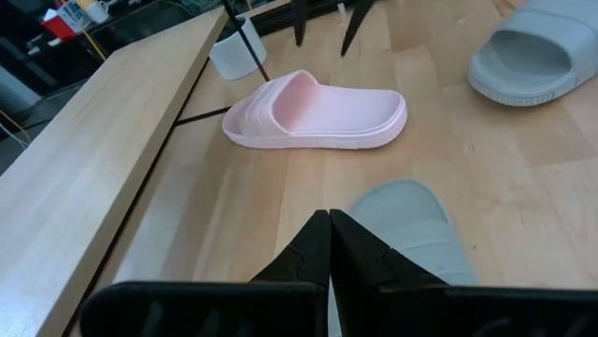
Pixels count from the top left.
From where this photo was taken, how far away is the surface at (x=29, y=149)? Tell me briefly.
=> 0.313 metres, roughly.
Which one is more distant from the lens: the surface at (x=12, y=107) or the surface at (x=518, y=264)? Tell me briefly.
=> The surface at (x=12, y=107) lies farther out.
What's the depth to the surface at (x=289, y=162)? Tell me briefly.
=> Approximately 0.380 metres.
